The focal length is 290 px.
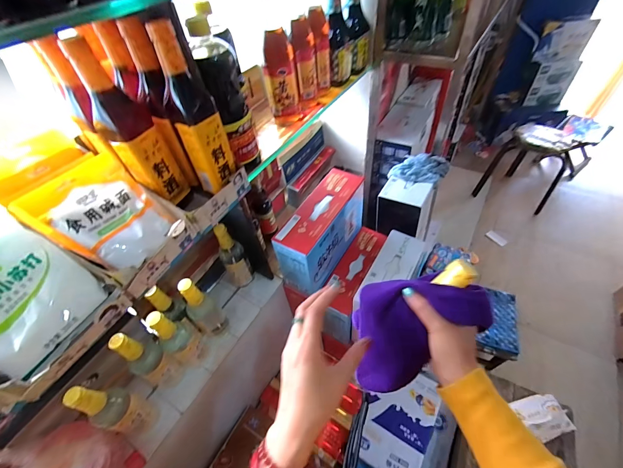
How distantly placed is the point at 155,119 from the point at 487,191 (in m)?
2.161

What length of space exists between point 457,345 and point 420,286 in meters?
0.073

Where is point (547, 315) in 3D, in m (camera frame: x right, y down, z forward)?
(1.181, 0.406, 1.428)

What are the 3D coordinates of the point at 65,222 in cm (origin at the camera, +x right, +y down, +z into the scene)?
(-31.7, -1.4, 36.7)

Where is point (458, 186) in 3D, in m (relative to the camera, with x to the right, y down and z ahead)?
(1.091, -0.350, 2.119)

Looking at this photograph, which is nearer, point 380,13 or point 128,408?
point 128,408

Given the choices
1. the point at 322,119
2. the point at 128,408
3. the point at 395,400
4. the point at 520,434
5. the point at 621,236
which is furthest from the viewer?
the point at 621,236

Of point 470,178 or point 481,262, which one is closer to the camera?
point 481,262

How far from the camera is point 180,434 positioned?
66.4 centimetres

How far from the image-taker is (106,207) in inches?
16.04

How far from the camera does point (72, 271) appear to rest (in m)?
0.359

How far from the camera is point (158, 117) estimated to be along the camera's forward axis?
42.6 cm

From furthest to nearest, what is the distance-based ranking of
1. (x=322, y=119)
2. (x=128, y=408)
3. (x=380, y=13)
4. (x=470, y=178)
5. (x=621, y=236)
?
(x=470, y=178)
(x=621, y=236)
(x=322, y=119)
(x=380, y=13)
(x=128, y=408)

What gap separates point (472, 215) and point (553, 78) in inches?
46.82

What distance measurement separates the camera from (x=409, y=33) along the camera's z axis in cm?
81.2

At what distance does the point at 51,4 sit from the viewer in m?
0.282

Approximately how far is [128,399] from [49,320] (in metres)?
0.313

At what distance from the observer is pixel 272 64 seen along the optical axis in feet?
1.943

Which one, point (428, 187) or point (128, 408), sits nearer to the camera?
point (128, 408)

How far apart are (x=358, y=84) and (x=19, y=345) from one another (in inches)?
38.43

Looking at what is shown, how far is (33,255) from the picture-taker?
34.2cm

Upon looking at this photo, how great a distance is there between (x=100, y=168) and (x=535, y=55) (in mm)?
2717

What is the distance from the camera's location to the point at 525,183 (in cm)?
207.2
